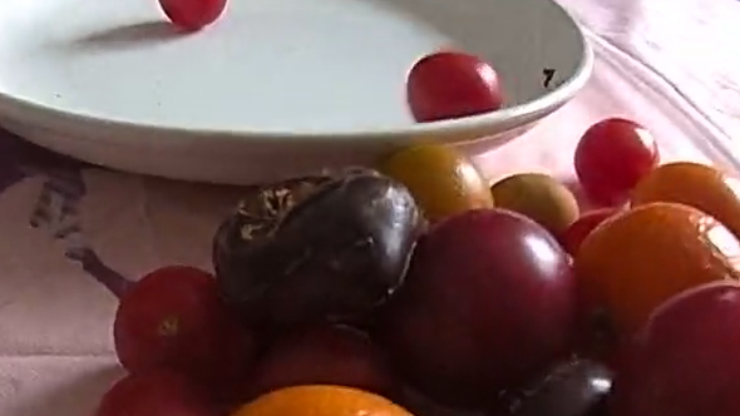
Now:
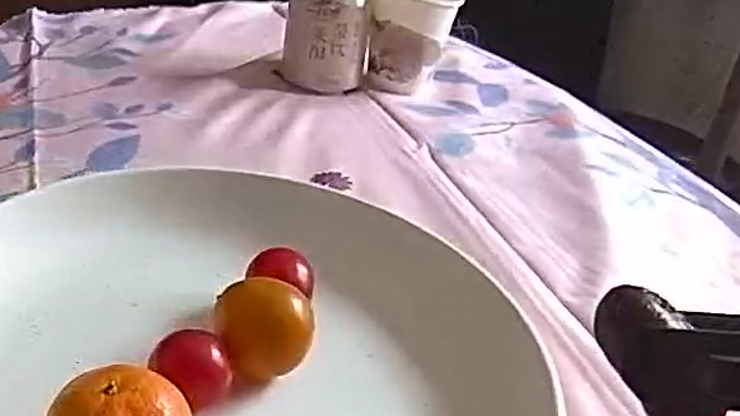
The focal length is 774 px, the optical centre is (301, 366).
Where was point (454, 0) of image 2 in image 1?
out of view
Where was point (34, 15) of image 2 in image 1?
out of view
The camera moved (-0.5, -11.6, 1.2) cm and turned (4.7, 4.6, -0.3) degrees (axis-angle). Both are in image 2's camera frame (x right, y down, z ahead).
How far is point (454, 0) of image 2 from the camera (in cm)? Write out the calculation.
In image 1: out of view, so can't triangulate
Depth ≈ 55.6 cm
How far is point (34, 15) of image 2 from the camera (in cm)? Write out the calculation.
In image 1: out of view, so can't triangulate
Depth ≈ 64.3 cm
